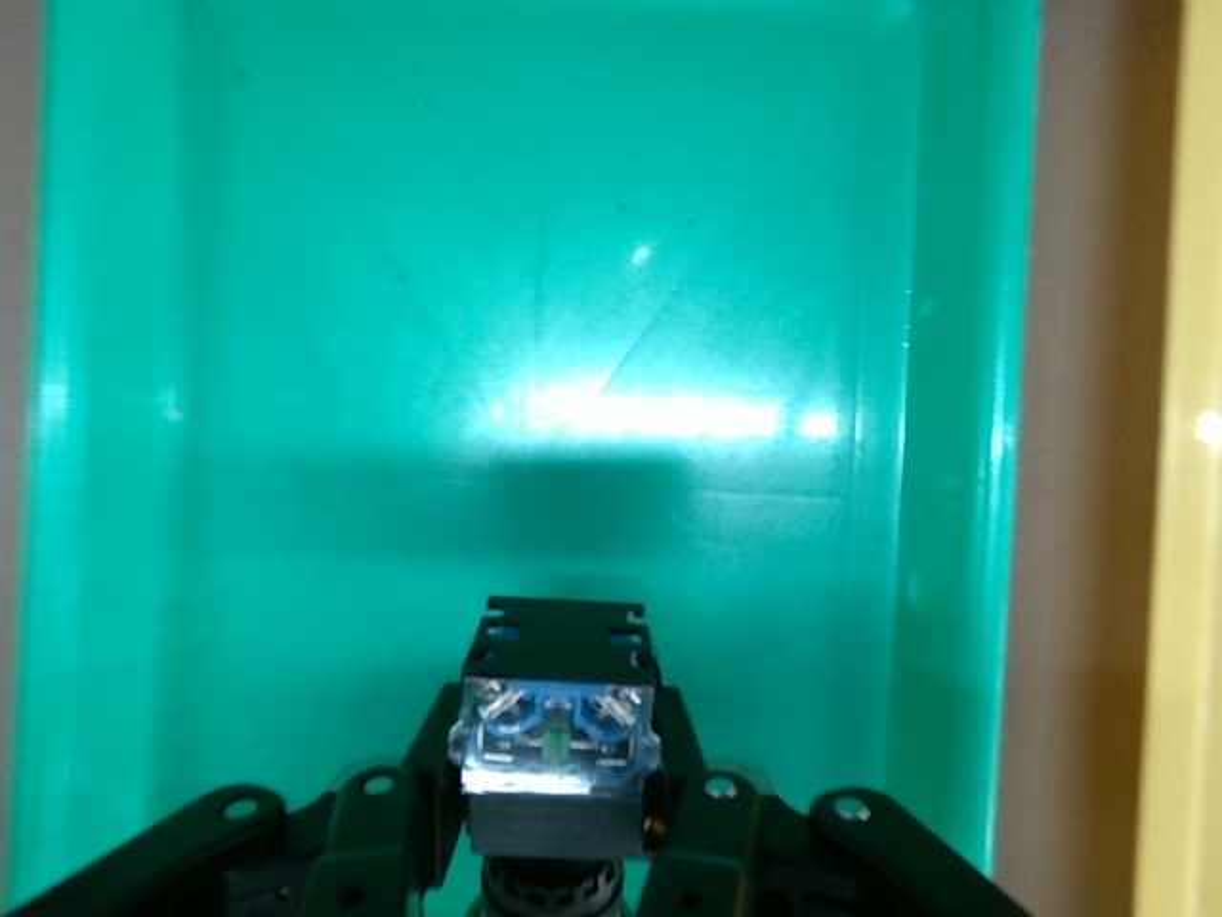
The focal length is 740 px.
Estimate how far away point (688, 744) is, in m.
0.13
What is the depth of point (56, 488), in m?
0.19
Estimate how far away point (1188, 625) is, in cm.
18.2
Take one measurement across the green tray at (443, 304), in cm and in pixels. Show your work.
Real span ≈ 24.9 cm
Edge pixels: (31, 450), (1014, 450)
Span in pixels = 1014 - 31 = 983 px
